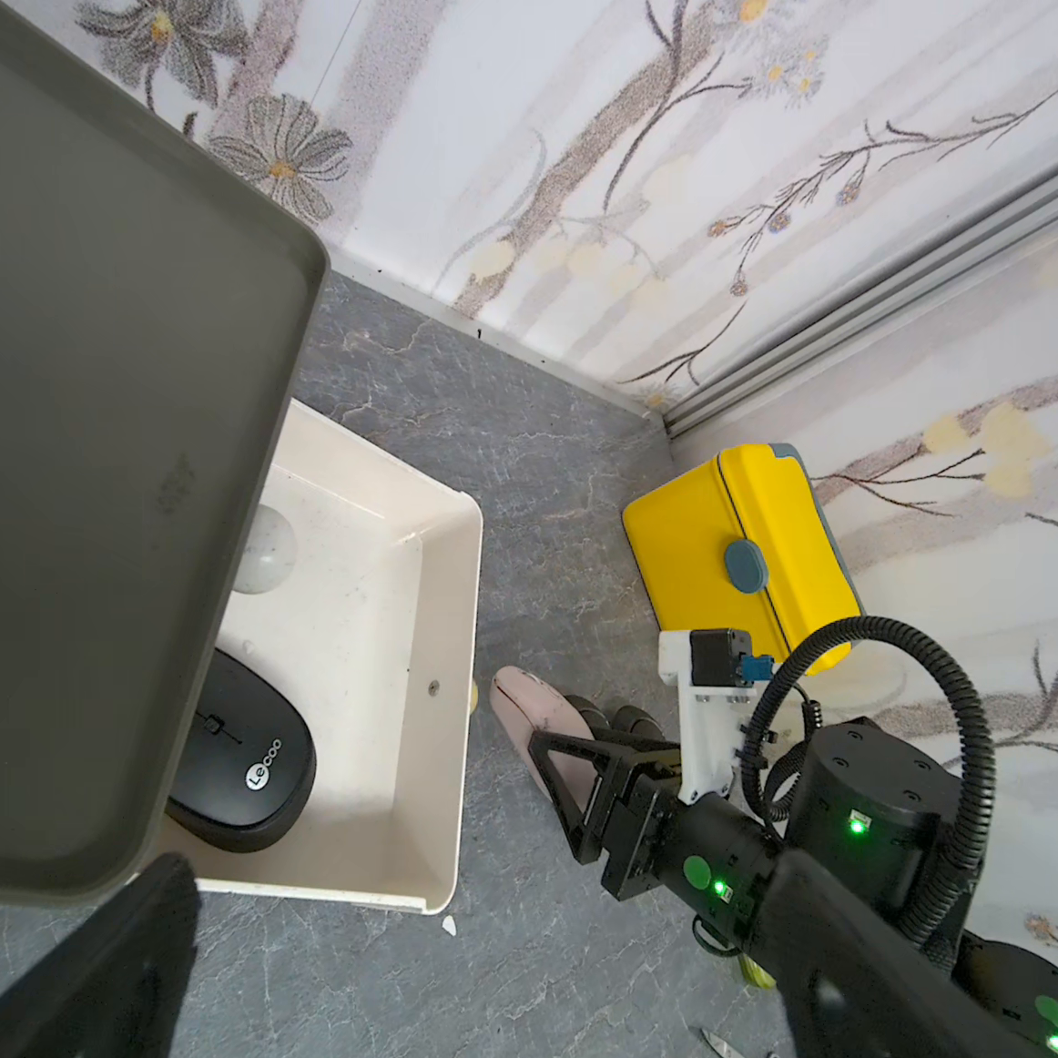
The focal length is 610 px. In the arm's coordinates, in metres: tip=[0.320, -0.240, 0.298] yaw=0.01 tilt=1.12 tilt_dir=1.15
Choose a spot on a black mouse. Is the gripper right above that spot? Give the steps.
Black mouse: pixel (247, 771)
Spot straight below the gripper: (269, 886)
Error right in the picture ≈ 0.029 m (measured in the arm's xy plane; from this camera angle, the point appears left of the landing spot)
Error up in the picture ≈ 0.039 m
Picture right, in the arm's axes = (cos(yaw), sin(yaw)) = (cos(0.01), sin(0.01)) = (1.000, 0.010)
Picture up, in the arm's axes = (-sin(yaw), cos(yaw)) = (-0.010, 1.000)
Move = error right · picture right + error up · picture up = 0.029 · (1.000, 0.010) + 0.039 · (-0.010, 1.000) = (0.029, 0.039) m
Target = tip + move = (0.320, -0.240) + (0.029, 0.039) = (0.349, -0.201) m
Distance to move = √(0.029² + 0.039²) = 0.049 m
Lined up (within 0.02 m)? 0.049 ≥ 0.02, so no
